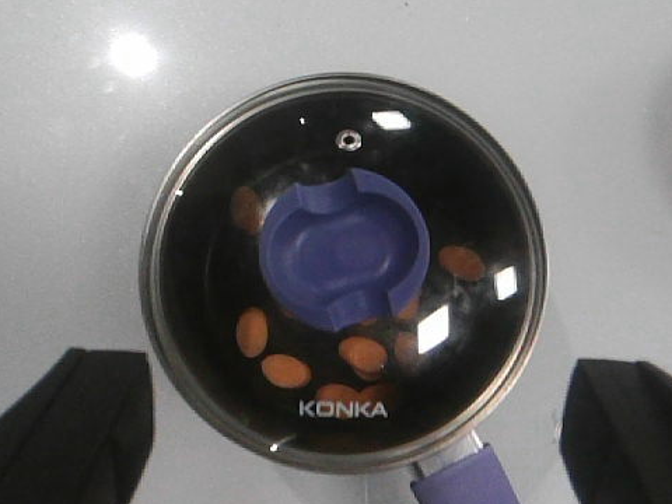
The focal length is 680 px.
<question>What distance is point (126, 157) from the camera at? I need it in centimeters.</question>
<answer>The camera sees point (126, 157) at a depth of 39.3 centimeters.</answer>
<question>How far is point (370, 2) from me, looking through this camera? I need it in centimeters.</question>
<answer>From where the picture was taken, point (370, 2) is about 40.2 centimeters away.</answer>
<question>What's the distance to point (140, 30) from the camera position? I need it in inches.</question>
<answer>Point (140, 30) lies at roughly 15.8 inches from the camera.</answer>
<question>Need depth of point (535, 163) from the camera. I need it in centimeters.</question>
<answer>In camera coordinates, point (535, 163) has a depth of 39.1 centimeters.</answer>
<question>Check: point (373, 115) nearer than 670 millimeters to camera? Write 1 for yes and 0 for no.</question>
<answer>1</answer>
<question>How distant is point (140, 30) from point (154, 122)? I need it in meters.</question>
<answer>In the real scene, point (154, 122) and point (140, 30) are separated by 0.056 meters, point to point.</answer>
